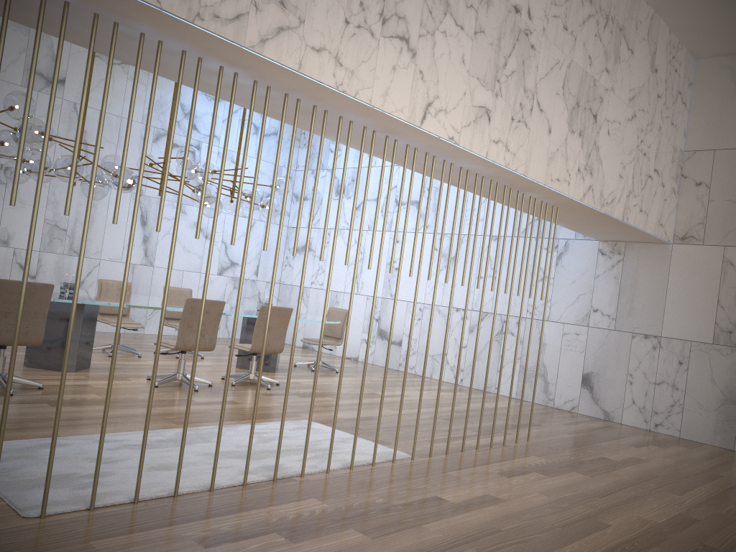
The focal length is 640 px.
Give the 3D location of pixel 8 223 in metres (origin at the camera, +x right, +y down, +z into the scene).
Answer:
(-5.58, -0.81, 9.91)

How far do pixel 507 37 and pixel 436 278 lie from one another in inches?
81.0

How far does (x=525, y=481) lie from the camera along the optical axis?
498 cm

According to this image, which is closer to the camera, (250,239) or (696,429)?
(696,429)

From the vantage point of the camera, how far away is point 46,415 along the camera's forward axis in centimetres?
502

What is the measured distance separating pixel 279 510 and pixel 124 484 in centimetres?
90

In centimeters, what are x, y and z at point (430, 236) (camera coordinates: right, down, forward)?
(111, -70, 1126)

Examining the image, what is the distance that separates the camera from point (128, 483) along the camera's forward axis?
367cm

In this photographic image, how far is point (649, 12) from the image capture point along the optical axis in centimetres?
730

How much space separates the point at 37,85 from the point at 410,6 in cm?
803

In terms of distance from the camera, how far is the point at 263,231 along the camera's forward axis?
13.5m

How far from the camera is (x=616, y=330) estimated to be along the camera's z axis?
8.88 m

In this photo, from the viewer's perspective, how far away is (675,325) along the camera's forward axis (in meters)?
8.35

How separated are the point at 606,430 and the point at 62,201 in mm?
8954

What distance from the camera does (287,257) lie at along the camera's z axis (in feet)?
45.4

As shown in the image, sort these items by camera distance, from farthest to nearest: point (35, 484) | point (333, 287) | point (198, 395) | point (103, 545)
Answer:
point (333, 287), point (198, 395), point (35, 484), point (103, 545)

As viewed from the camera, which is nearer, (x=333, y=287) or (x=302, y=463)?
(x=302, y=463)

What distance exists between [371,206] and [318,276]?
1904 millimetres

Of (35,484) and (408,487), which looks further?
(408,487)

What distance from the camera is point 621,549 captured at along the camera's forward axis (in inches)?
148

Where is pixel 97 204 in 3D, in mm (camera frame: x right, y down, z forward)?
(-4619, -1221, 10880)

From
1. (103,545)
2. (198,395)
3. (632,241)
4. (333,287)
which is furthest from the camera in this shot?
(333,287)

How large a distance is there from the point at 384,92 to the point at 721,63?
20.7 feet
